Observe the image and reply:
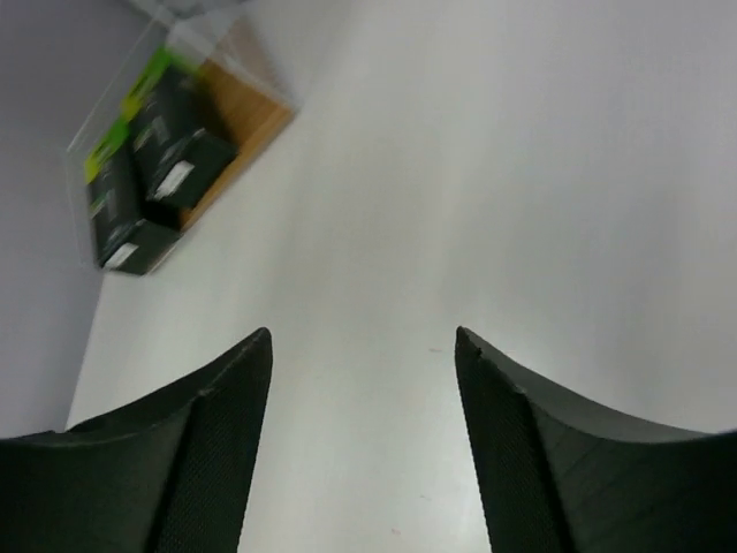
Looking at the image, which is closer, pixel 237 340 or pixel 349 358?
pixel 349 358

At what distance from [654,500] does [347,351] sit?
1.114 feet

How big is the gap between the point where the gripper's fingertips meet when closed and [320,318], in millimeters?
264

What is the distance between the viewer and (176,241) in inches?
21.47

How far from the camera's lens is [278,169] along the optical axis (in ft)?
1.57

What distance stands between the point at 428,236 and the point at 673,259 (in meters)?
0.16

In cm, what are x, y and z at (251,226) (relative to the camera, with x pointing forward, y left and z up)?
(48.7, 12.4, 5.6)

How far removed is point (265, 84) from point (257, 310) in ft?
0.81

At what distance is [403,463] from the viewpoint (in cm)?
33.8

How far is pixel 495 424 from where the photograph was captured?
4.06 inches

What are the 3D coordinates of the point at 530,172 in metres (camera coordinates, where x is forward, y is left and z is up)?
(0.320, -0.117, 0.075)

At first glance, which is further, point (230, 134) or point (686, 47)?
point (230, 134)

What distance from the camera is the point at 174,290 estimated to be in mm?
554

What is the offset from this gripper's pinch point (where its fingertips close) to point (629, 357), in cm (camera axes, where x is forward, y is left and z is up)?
(11.6, -15.8, -2.7)

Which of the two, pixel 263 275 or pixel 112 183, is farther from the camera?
pixel 112 183

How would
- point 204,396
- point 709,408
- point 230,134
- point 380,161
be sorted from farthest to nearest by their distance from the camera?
point 230,134 > point 380,161 > point 709,408 > point 204,396

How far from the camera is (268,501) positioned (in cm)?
40.8

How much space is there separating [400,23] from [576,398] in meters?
0.42

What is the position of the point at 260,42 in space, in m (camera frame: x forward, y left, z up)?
(0.522, 0.123, 0.275)

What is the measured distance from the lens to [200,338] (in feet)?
1.66

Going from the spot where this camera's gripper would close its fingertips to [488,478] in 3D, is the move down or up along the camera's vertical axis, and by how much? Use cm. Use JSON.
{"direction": "down", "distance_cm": 2.9}

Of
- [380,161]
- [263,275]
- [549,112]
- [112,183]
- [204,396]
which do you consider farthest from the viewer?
[112,183]

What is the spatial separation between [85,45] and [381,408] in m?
0.65

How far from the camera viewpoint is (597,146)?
29.6 centimetres

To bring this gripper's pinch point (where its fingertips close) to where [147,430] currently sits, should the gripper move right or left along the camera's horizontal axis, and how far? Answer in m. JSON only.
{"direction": "left", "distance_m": 0.033}

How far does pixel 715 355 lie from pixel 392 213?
23.9 centimetres

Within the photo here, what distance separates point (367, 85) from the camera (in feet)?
1.39
